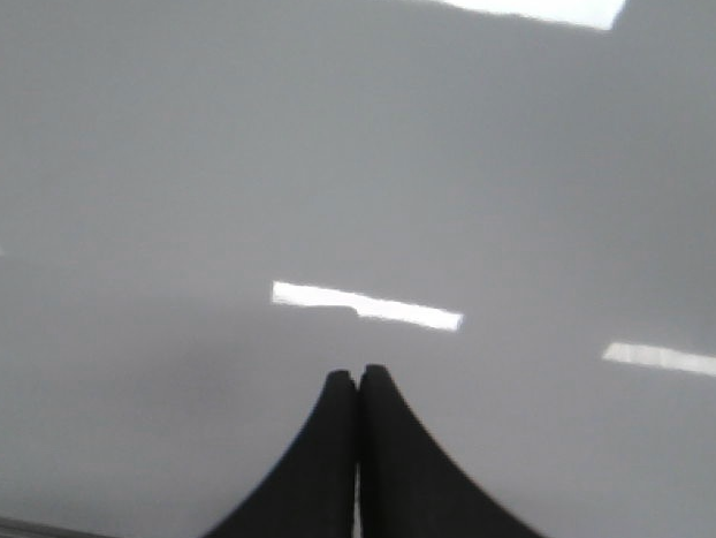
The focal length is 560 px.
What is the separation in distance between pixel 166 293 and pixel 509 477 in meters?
0.14

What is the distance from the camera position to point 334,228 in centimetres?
21.0

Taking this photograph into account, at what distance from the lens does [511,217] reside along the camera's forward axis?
21.2cm

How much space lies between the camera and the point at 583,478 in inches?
8.55

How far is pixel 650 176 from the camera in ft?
0.70

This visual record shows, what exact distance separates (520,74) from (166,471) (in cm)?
19.5

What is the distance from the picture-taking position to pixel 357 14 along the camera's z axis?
20.6 centimetres

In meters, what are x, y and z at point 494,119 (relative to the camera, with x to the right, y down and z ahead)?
(0.051, -0.056, 0.209)

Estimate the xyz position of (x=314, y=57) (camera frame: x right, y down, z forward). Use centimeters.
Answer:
(-1.6, -7.7, 20.5)

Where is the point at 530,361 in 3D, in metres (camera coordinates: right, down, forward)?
(0.065, 0.035, 0.216)

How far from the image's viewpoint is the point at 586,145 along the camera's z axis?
21.2cm

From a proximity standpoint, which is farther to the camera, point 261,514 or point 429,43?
point 429,43

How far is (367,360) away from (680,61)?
6.48 inches

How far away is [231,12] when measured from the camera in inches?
8.02

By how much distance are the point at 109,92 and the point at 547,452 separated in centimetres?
21.0

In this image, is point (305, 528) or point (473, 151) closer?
point (305, 528)

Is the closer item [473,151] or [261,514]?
[261,514]

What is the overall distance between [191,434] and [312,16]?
15.9 centimetres

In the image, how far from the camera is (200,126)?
20.7 cm

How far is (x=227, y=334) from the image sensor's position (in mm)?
210

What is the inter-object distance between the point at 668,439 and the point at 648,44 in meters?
0.15
